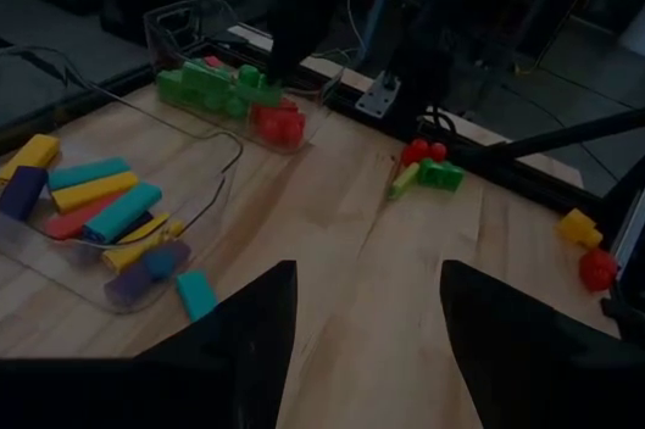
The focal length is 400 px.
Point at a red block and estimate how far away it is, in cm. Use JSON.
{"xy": [596, 262], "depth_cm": 52.9}
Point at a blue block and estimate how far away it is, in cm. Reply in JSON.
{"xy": [68, 177], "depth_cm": 39.5}
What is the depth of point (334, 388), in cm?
33.9
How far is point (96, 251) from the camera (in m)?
0.358
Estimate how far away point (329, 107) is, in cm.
67.9
